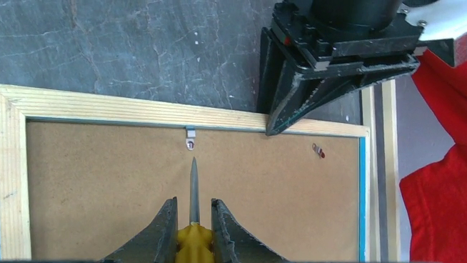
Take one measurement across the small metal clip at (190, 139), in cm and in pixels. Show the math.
Actual span ≈ 1.8 cm
Opposite edges: (190, 127), (190, 150)
Apparent span = 150 - 127 = 23 px
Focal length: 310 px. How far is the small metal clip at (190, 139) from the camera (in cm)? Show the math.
Depth = focal length * actual span / apparent span = 310 * 1.8 / 23 = 24.3 cm
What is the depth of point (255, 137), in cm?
28.9
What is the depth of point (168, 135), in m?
0.23
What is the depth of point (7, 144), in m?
0.15
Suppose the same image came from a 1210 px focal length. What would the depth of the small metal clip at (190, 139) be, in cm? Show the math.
Depth = focal length * actual span / apparent span = 1210 * 1.8 / 23 = 94.7 cm
